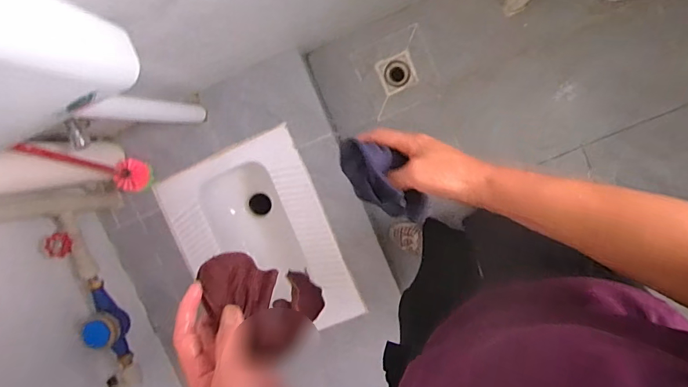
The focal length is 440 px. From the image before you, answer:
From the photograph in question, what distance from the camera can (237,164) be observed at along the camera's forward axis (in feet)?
4.137

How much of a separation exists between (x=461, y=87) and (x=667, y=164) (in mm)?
653

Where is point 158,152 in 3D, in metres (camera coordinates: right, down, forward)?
(-0.521, -0.116, 1.236)

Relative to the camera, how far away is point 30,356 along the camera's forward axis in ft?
3.488

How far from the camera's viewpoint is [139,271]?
1362 mm

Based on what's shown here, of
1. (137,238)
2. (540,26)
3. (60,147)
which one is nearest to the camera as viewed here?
(60,147)

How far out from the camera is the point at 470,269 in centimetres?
101.6

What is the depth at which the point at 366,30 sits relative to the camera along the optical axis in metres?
1.216

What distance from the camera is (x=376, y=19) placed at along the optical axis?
120.7cm

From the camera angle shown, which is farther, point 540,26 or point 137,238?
point 137,238

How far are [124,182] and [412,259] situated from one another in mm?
850

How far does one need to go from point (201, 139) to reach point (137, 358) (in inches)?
24.15

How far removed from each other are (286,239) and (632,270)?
3.368ft

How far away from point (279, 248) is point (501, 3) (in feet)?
3.020

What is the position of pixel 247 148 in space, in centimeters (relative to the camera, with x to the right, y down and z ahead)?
(-27.0, -12.8, 123.9)

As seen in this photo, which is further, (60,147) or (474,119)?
(474,119)

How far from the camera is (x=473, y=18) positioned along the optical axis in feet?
4.009

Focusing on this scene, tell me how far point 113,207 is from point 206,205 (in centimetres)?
31.6

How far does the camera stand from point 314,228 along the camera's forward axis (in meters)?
1.259

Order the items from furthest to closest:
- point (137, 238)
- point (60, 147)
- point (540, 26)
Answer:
point (137, 238)
point (540, 26)
point (60, 147)

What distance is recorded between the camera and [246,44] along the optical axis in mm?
1094

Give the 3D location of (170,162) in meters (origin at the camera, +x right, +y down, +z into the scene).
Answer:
(-0.493, -0.088, 1.251)

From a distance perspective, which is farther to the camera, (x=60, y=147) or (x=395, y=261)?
(x=395, y=261)
